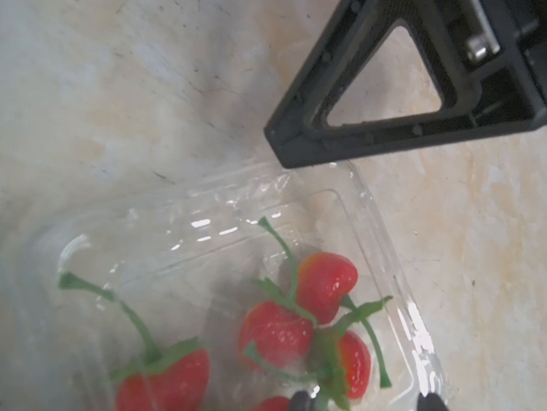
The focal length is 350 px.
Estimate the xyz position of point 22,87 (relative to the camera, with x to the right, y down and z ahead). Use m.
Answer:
(-0.077, -0.035, 0.131)

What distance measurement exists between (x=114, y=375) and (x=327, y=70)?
0.339 ft

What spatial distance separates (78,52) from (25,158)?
0.040 meters

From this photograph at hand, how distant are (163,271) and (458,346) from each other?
5.22 inches

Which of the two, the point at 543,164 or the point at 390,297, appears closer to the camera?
the point at 390,297

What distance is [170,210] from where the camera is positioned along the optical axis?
0.132 m

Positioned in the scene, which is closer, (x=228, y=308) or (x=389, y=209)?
(x=228, y=308)

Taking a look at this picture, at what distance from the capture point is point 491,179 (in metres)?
0.192

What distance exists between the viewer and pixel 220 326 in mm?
126

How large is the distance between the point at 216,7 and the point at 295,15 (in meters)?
0.038

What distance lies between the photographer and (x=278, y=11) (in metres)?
0.171

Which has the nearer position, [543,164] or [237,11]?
[237,11]

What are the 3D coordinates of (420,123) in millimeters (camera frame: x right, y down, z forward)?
(39, -20, 86)

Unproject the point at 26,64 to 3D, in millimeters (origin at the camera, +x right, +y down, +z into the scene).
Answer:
(-77, -43, 134)

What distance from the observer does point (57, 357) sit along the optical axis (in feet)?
0.370

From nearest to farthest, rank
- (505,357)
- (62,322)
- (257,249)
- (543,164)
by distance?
(62,322), (257,249), (505,357), (543,164)

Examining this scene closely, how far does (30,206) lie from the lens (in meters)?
0.122

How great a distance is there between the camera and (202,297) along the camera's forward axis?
0.127 metres

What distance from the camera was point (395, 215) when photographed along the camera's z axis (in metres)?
0.162

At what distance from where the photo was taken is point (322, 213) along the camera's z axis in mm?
149

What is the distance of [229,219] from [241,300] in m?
0.028

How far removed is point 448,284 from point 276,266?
89 mm

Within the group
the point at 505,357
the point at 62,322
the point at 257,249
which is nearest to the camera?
the point at 62,322
